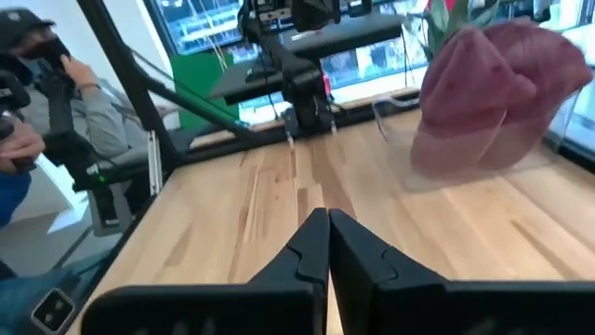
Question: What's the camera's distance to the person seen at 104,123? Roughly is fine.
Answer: 45 in

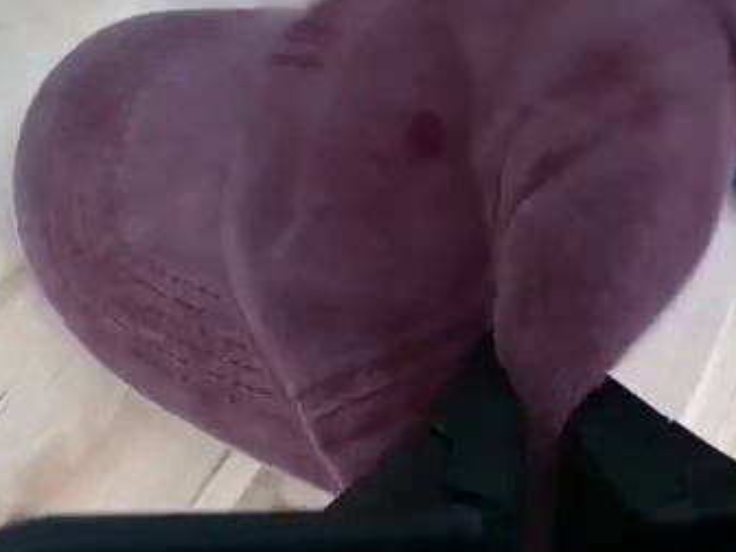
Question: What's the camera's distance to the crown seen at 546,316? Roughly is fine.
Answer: 4 in

